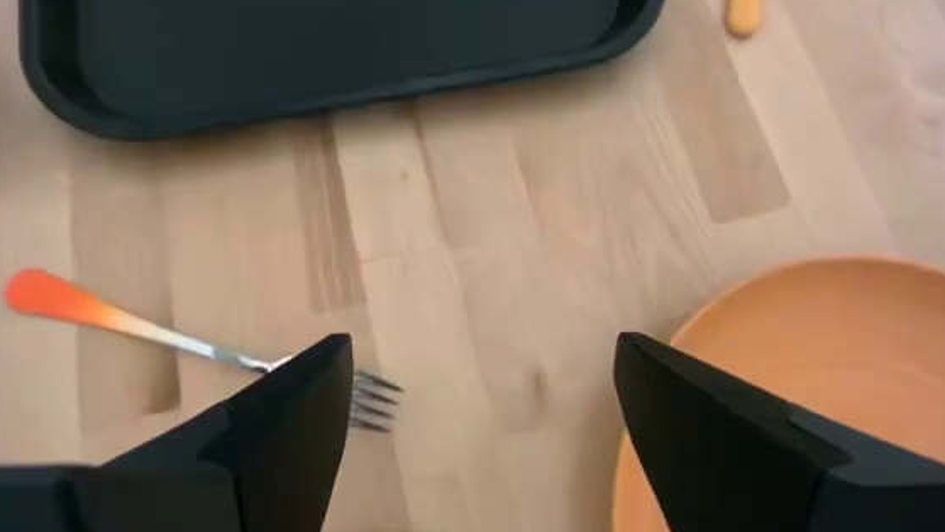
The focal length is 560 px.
[INFO] Cam-frame gripper up/down to face the plate located at (834,375): down
[INFO] forward gripper travel left to the plate located at (834,375) (inches): 5.3
[INFO] the fork located at (190,341) from gripper fingertips (inches): 7.9
